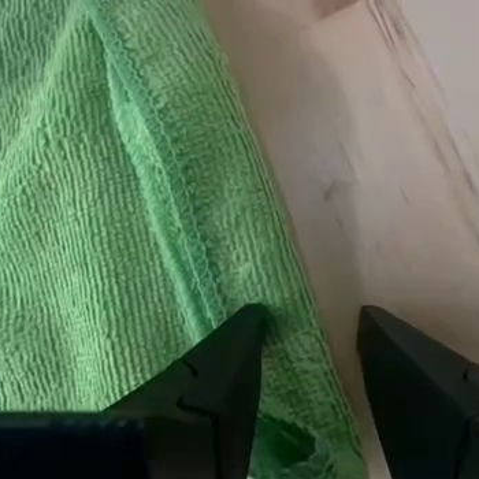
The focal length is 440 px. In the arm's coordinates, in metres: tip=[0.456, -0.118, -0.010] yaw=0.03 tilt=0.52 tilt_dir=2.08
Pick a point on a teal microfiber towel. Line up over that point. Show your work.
Teal microfiber towel: pixel (60, 216)
Where the gripper would land: (319, 328)
Gap right in the image ~ -0.075 m
Gap up in the image ~ 0.031 m
Image right, in the arm's axes = (cos(yaw), sin(yaw)) = (cos(0.03), sin(0.03)) = (1.000, 0.030)
Image up, in the arm's axes = (-sin(yaw), cos(yaw)) = (-0.030, 1.000)
Move = gap right * image right + gap up * image up = -0.075 * (1.000, 0.030) + 0.031 * (-0.030, 1.000) = (-0.076, 0.029) m
Target = tip + move = (0.456, -0.118) + (-0.076, 0.029) = (0.380, -0.089) m
Length of the move = sqrt((-0.076)**2 + 0.029**2) = 0.081 m
Lined up to begin with (within 0.02 m)? 0.081 >= 0.02, so no
